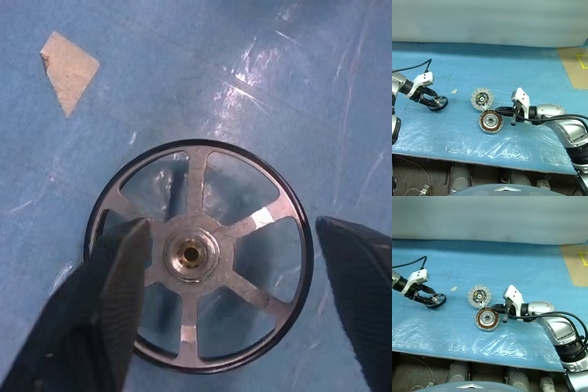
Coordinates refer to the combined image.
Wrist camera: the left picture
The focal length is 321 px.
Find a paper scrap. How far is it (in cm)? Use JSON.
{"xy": [70, 69], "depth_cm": 13.8}
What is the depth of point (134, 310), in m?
0.081
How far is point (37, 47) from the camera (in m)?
0.137
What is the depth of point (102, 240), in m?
0.085
